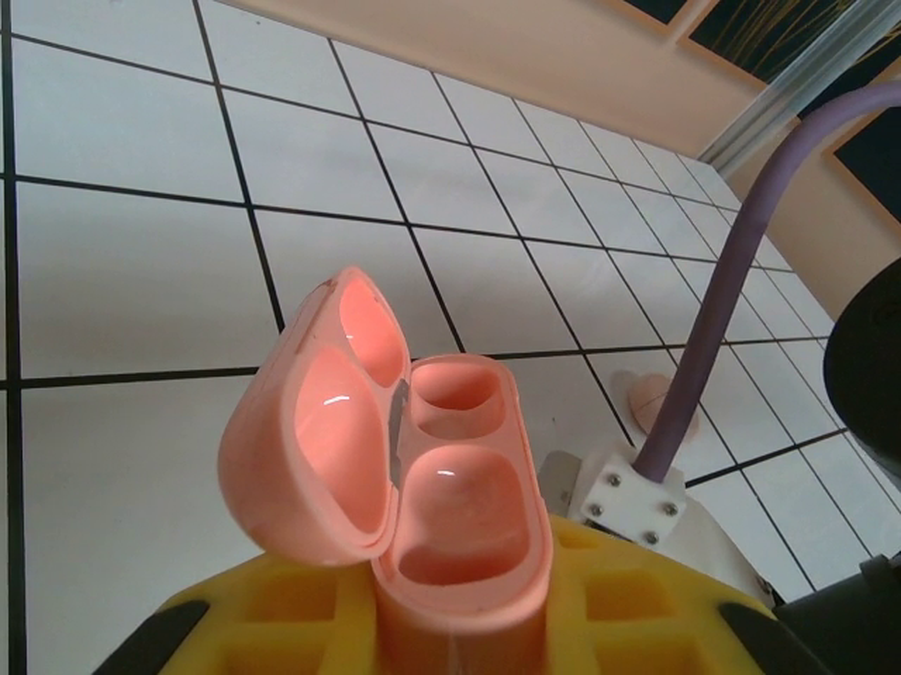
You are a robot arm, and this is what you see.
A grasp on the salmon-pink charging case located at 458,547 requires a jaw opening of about 0.042 meters.
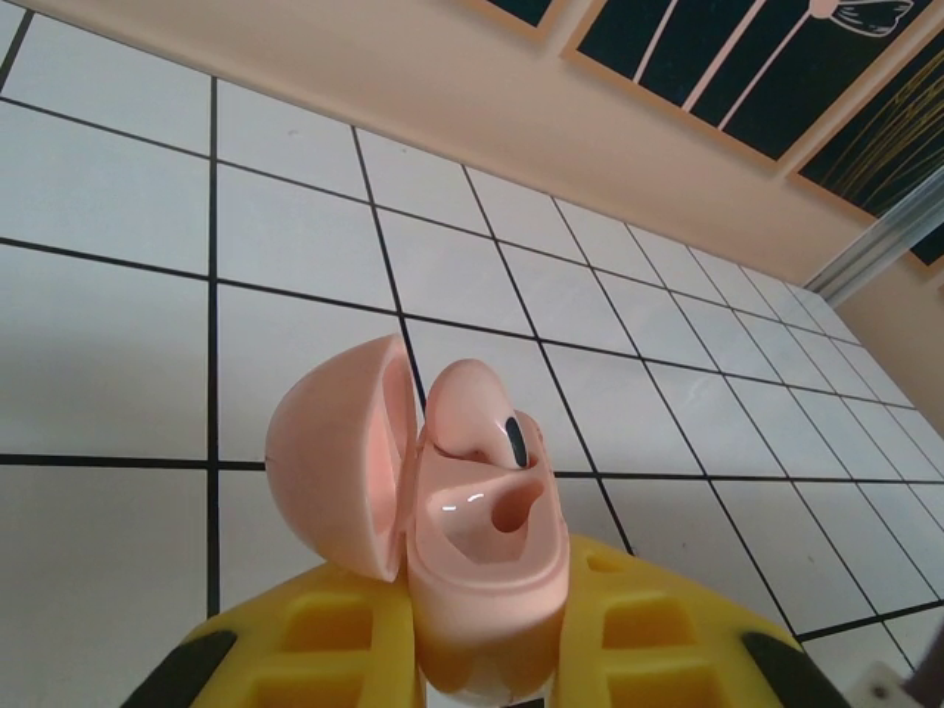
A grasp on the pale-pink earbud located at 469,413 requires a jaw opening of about 0.013 meters.
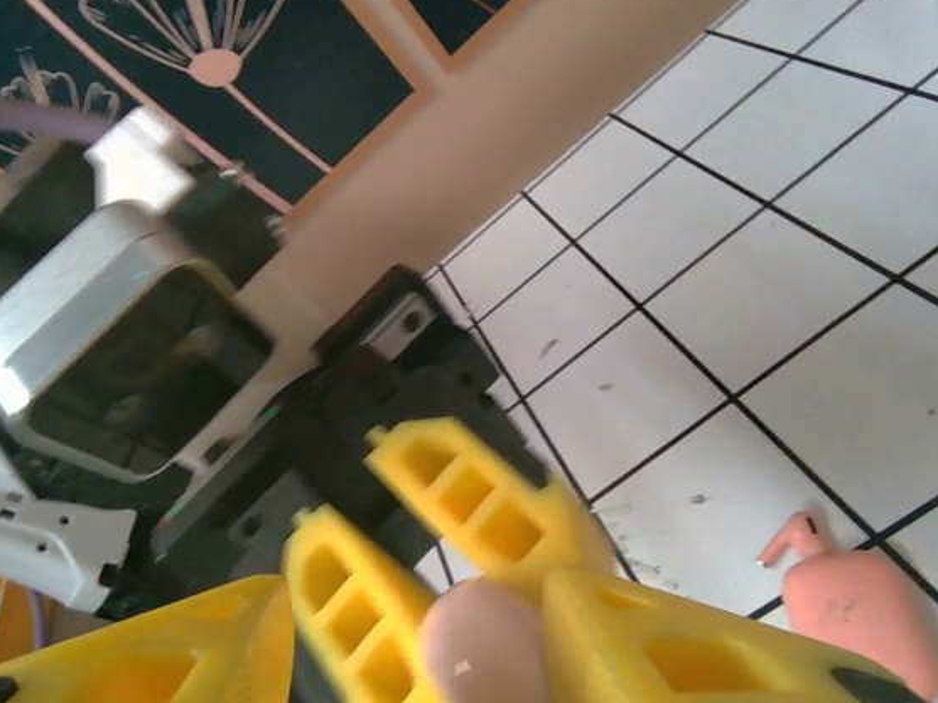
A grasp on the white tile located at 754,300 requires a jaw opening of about 0.095 meters.
